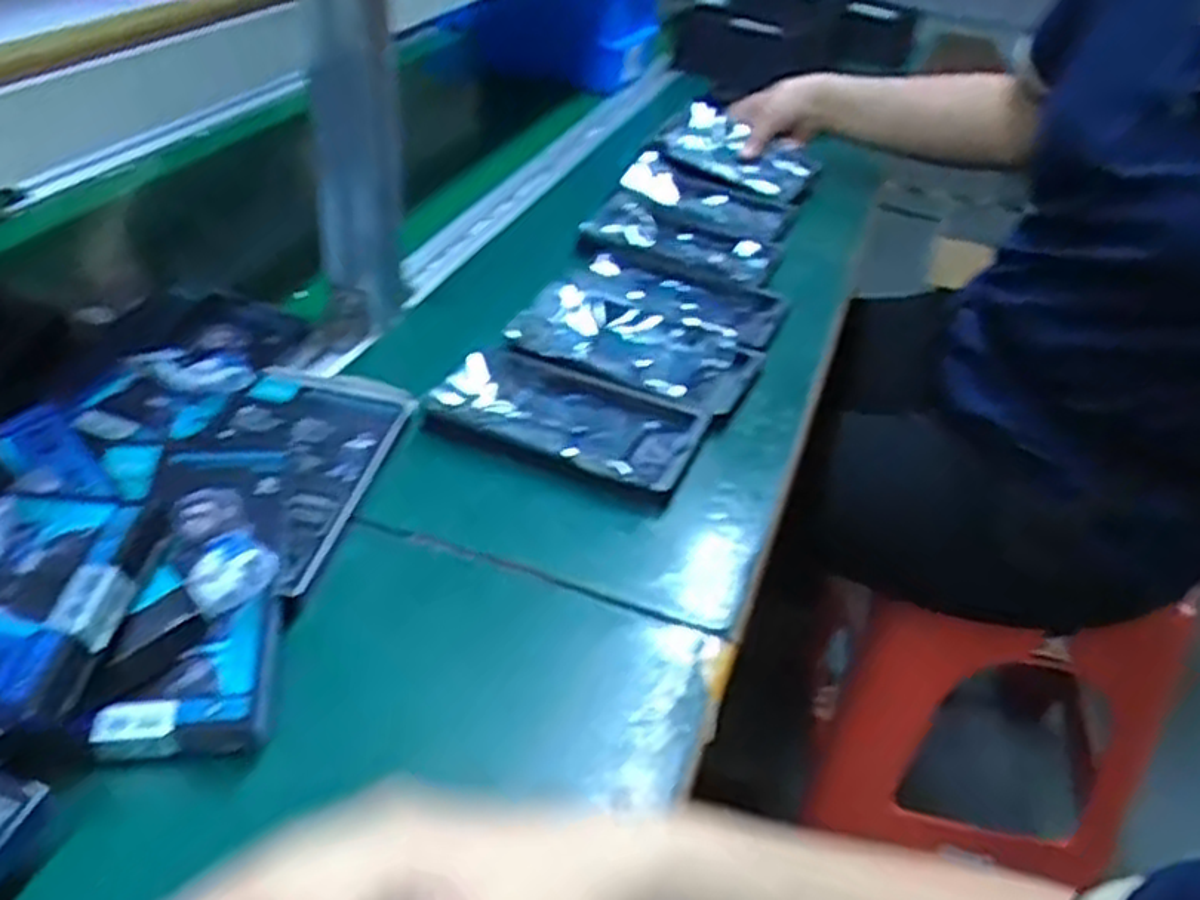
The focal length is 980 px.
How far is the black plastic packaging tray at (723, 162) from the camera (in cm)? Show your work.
Edge pixels: (668, 125), (807, 191)
True size ≈ 16.2 cm
Size in the image = √((807 − 668)² + (191 − 125)²) = 154 px
Depth = focal length × true size / size in the image = 980 × 16.2 / 154 = 103.1 cm
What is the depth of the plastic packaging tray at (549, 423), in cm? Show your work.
Edge pixels: (444, 378), (690, 465)
True size ≈ 16.6 cm
Size in the image = √((690 − 444)² + (465 − 378)²) = 261 px
Depth = focal length × true size / size in the image = 980 × 16.6 / 261 = 62.3 cm
